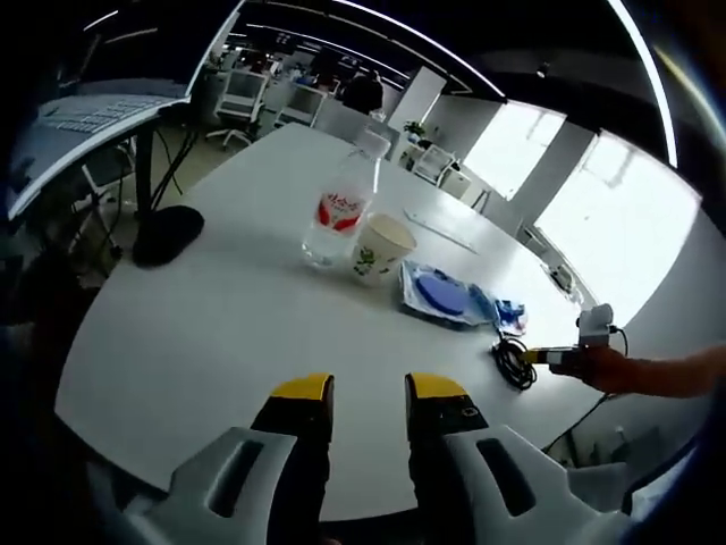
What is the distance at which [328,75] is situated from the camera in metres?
2.36

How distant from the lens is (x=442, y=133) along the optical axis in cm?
487.3

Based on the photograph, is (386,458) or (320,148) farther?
(320,148)

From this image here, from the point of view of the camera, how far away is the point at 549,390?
0.35 m

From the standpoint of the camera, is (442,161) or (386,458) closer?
(386,458)

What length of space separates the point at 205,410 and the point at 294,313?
5.28 inches

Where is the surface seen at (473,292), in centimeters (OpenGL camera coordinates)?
(19.8, -4.1, -42.8)

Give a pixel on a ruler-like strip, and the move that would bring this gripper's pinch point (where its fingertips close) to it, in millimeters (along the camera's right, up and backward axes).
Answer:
(444, 226), offset (228, 185, -574)

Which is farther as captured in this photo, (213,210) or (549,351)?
(549,351)

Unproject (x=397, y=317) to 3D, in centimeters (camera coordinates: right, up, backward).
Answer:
(3.6, -6.0, -30.8)

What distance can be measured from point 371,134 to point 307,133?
788mm

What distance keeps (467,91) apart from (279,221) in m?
6.32

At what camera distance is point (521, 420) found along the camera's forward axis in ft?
0.85

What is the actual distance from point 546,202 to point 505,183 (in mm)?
902

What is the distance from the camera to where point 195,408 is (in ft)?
0.40

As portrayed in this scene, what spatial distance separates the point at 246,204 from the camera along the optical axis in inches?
12.74

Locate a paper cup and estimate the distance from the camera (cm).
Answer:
(381,248), 28.0 cm

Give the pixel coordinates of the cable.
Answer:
(509, 361)

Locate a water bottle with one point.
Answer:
(339,206)

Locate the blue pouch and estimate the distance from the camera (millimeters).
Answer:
(441, 293), 382 millimeters

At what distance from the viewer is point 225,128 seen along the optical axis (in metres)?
2.14

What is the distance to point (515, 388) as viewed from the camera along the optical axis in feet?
1.01
